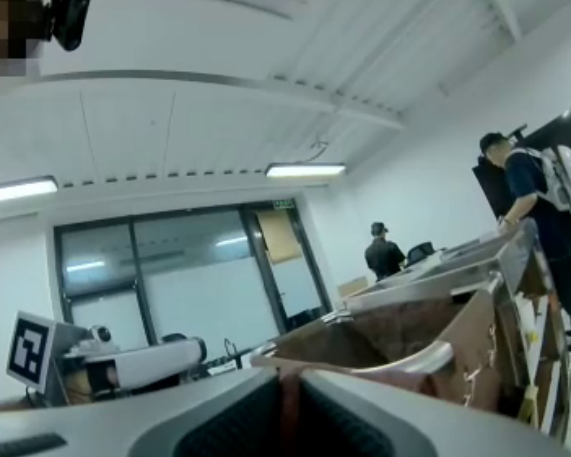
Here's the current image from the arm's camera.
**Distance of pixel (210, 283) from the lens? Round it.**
Somewhere near 3.2 m.

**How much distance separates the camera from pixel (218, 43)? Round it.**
Roughly 1.3 m from the viewpoint.

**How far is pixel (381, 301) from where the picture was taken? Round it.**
0.5 m from the camera.

